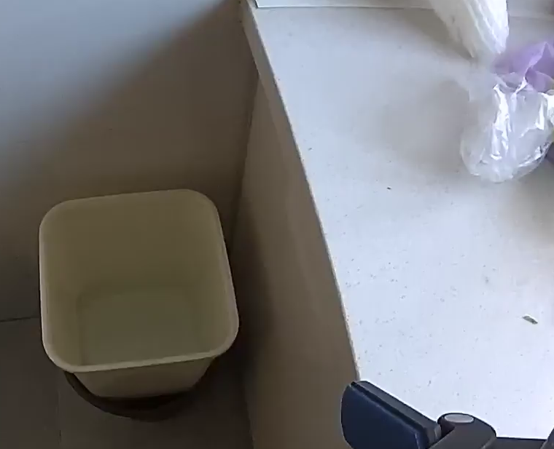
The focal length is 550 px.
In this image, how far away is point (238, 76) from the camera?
1.916 feet

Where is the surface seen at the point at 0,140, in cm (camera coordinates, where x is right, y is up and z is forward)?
(-31.7, 10.3, 56.6)

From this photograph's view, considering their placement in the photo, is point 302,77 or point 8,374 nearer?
point 302,77

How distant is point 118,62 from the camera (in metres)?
0.520

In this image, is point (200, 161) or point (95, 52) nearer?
point (95, 52)

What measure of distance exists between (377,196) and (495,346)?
13.7 cm

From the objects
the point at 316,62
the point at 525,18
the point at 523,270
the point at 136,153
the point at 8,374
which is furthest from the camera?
the point at 8,374

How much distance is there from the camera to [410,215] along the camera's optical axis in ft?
1.277

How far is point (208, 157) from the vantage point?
70.8cm

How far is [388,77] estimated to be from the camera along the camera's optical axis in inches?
17.76

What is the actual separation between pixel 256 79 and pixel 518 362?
408 millimetres

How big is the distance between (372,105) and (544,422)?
0.277 metres

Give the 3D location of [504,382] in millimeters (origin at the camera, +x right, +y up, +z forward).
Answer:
(162, -105, 342)

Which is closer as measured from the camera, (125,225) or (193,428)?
(125,225)

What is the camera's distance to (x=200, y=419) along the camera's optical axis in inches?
37.40

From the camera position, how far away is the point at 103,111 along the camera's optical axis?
0.577 meters

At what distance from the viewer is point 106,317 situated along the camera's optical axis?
0.761 meters

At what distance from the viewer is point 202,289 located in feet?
2.528

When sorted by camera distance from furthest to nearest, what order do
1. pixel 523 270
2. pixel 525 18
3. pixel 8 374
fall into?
pixel 8 374, pixel 525 18, pixel 523 270

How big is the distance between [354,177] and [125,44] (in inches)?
10.62

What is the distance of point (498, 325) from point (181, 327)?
51.4cm

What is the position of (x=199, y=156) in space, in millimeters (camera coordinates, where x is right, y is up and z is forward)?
(-100, 90, 699)
